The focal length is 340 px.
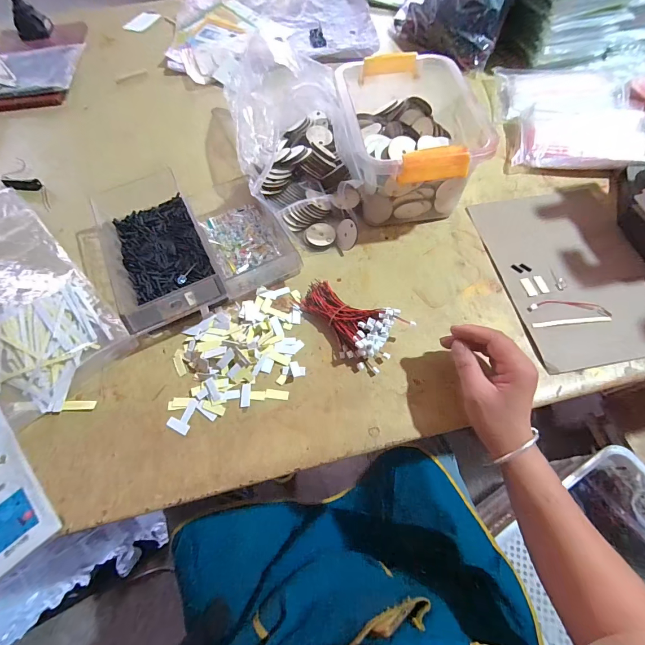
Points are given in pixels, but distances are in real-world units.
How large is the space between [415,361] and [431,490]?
255 mm

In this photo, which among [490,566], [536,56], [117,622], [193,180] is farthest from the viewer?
[117,622]

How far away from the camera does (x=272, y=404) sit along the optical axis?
405mm

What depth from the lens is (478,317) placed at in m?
0.45

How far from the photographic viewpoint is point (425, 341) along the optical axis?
1.423ft

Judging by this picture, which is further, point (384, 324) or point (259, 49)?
point (259, 49)

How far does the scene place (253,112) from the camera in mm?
535

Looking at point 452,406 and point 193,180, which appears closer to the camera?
point 452,406

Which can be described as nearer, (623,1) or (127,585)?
(623,1)

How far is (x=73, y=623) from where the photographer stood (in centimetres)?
96.9

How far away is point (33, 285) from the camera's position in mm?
482

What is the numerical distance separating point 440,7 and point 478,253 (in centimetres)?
58.4

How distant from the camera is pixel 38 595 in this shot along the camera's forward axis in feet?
3.01

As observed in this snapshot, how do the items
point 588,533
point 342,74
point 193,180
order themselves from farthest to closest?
1. point 193,180
2. point 342,74
3. point 588,533

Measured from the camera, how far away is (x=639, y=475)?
2.448 ft

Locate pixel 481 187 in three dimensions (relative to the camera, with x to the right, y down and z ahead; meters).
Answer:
(0.261, -0.221, 0.550)

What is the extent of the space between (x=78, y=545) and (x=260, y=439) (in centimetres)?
105.0

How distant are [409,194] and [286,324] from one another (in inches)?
9.98

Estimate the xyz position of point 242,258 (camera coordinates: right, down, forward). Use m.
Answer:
(-0.117, -0.094, 0.500)

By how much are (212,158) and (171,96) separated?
0.22 metres

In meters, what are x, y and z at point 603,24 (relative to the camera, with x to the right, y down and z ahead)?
(0.535, -0.566, 0.633)

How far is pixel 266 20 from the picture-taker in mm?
837

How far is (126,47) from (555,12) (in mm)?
913
